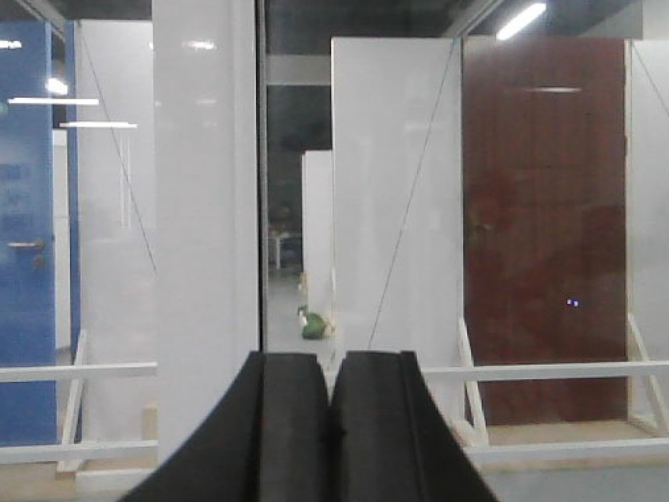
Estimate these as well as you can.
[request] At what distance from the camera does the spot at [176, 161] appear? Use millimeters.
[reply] It's 477 mm away.
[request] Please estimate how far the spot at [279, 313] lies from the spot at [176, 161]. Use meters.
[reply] Just about 0.150 m.
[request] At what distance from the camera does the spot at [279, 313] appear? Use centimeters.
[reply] I'd estimate 54.0 cm.
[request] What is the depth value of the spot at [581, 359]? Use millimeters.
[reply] Roughly 540 mm.
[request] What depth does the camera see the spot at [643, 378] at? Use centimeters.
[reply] That's 54.2 cm.
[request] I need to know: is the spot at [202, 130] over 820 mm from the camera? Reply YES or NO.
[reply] NO
